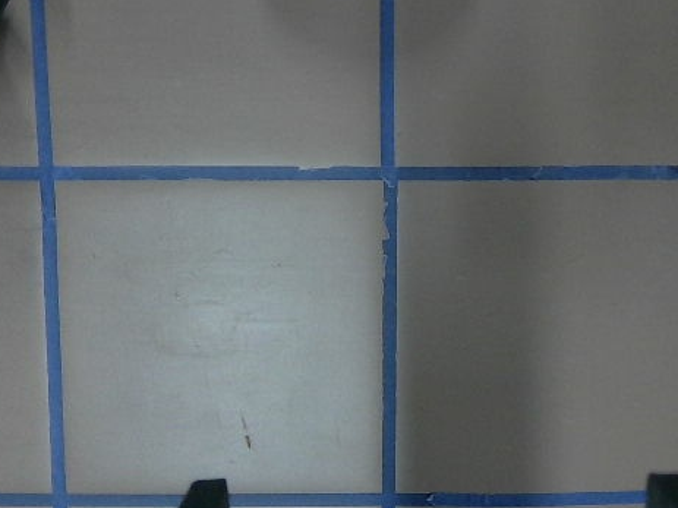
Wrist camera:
1. What's the range from the camera to the point at (78, 240)? [centimetres] Roughly is fine. Format: JSON
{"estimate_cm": 49}
2. What's the range from the camera to the point at (385, 69)? [centimetres] Roughly is fine. Format: JSON
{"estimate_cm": 47}
3. What's the range from the camera to the point at (646, 378)? [centimetres] Roughly is fine. Format: JSON
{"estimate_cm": 48}
4. What's the range from the camera to the point at (138, 284)? [centimetres] Roughly is fine. Format: JSON
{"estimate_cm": 49}
5. What's the range from the camera to the point at (368, 43)? [centimetres] Roughly is fine. Format: JSON
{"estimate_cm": 47}
6. What's the range from the camera to the point at (627, 41)? [centimetres] Roughly is fine. Format: JSON
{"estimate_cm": 46}
7. Between the point at (138, 284) and the point at (401, 290), what's the distance? [centimetres] Roughly is fine. Format: JSON
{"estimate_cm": 19}
8. camera to the point at (401, 290) distance pls
[centimetres] Roughly is fine. Format: JSON
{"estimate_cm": 48}
